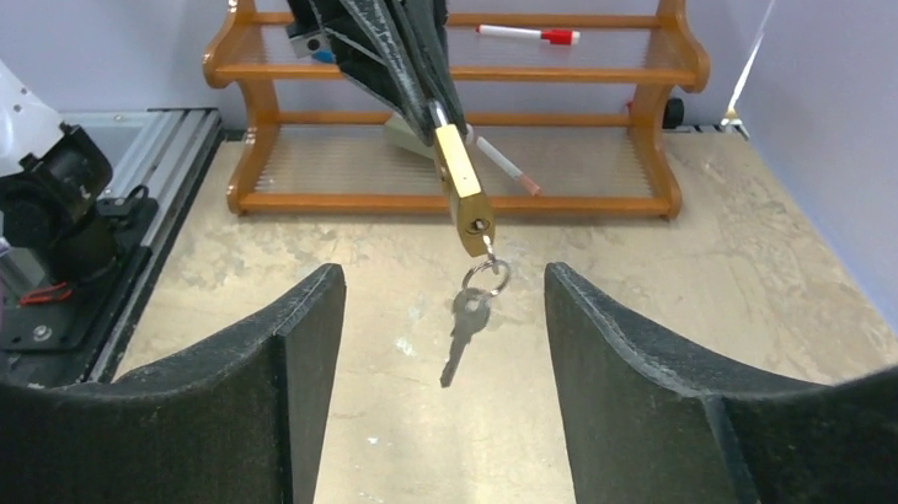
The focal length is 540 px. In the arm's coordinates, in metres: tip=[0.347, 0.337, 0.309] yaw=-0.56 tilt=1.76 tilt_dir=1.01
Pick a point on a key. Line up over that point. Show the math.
Key: at (461, 333)
Where the gripper would land: below the image
Error right in the image ≈ 0.013 m
Error up in the image ≈ 0.197 m
Image right, in the arm's axes = (cos(yaw), sin(yaw)) = (cos(-0.56), sin(-0.56)) = (0.847, -0.531)
Image up, in the arm's axes = (-sin(yaw), cos(yaw)) = (0.531, 0.847)
Move = error right × image right + error up × image up = 0.013 × (0.847, -0.531) + 0.197 × (0.531, 0.847) = (0.116, 0.160) m
New position = tip + move = (0.347, 0.337) + (0.116, 0.160) = (0.463, 0.497) m
Length of the move = √(0.116² + 0.160²) = 0.198 m
Already lined up (within 0.02 m)? 0.198 ≥ 0.02, so no
